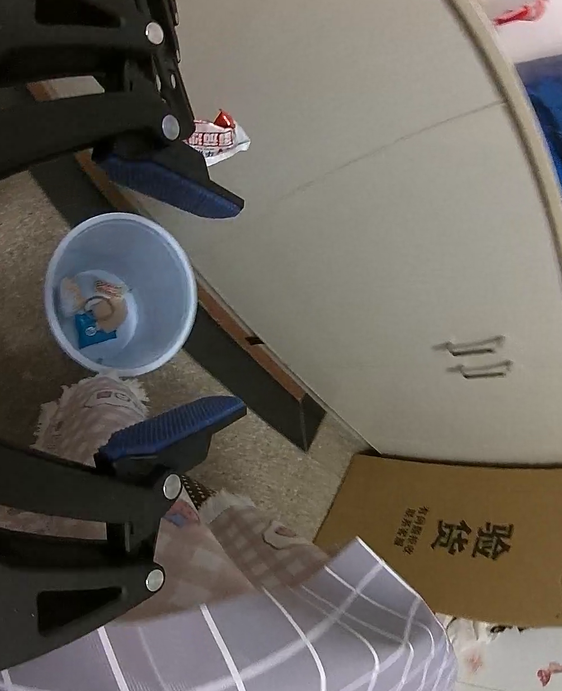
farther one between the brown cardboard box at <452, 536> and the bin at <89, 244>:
The brown cardboard box
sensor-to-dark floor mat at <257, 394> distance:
93.7 centimeters
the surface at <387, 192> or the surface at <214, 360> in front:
The surface at <387, 192>
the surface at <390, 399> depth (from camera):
79.7 centimeters
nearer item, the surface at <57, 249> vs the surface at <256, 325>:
The surface at <57, 249>
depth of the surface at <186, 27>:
30.0 centimeters
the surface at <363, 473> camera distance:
110.1 centimeters
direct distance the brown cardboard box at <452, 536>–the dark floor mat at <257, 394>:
67.4 centimeters
